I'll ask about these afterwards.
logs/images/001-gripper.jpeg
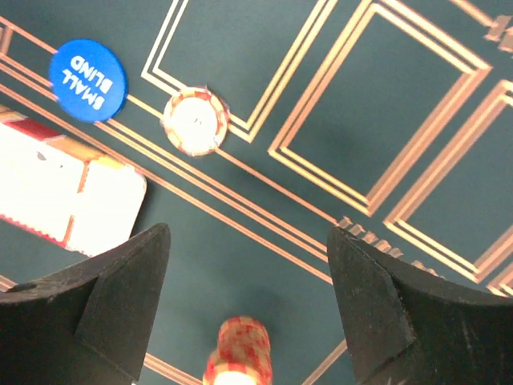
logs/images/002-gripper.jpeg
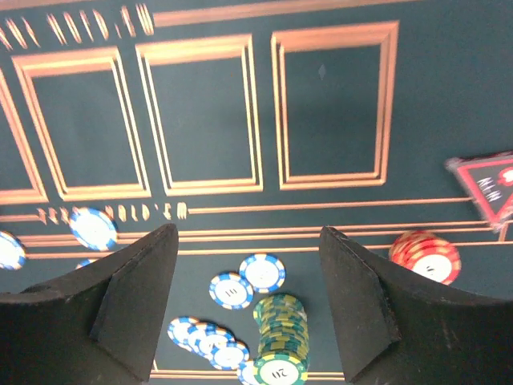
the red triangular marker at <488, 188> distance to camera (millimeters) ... 223
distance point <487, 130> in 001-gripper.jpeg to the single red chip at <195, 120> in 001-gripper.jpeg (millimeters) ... 175
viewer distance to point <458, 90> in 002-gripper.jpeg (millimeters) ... 208
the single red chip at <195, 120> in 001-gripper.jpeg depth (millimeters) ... 192
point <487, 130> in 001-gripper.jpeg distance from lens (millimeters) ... 186
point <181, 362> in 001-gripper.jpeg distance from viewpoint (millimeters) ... 270
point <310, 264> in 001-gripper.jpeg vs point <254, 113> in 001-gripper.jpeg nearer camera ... point <254, 113> in 001-gripper.jpeg
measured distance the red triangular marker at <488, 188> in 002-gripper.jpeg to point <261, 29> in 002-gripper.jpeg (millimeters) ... 194
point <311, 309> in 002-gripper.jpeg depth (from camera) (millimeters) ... 288
